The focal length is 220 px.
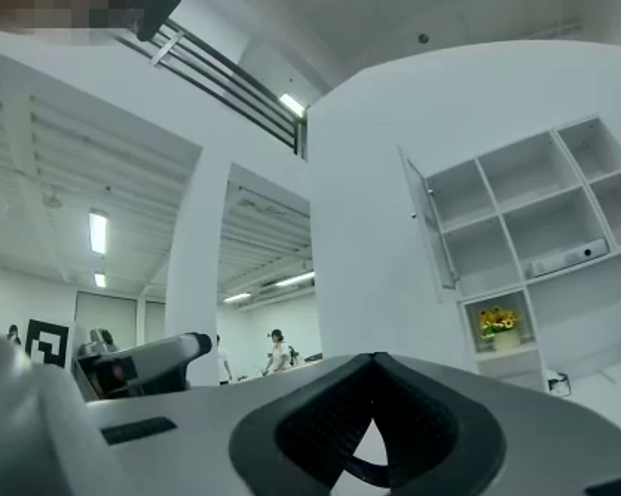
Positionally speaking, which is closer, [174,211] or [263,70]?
[174,211]

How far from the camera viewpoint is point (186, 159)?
1.397m

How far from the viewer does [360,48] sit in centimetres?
331.9

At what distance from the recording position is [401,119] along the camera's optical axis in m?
1.474

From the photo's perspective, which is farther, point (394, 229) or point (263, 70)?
point (263, 70)

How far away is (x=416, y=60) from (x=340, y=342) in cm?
244.4

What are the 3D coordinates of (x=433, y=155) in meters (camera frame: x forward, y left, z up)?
(1.236, -0.767, 0.615)

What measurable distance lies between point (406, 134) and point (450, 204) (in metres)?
0.683

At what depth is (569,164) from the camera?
1.642ft

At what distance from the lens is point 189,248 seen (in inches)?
45.72

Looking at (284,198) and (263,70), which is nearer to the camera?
(284,198)

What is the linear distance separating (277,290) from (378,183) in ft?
13.221

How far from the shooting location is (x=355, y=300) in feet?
4.701

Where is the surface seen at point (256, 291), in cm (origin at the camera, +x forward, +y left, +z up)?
(529.2, 126.7, -100.3)

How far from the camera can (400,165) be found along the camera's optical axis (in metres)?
1.397

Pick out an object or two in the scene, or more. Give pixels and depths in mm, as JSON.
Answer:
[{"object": "cabinet door", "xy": [428, 222], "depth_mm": 760}]

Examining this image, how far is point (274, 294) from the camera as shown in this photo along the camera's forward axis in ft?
17.231

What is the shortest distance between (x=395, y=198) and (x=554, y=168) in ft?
3.121
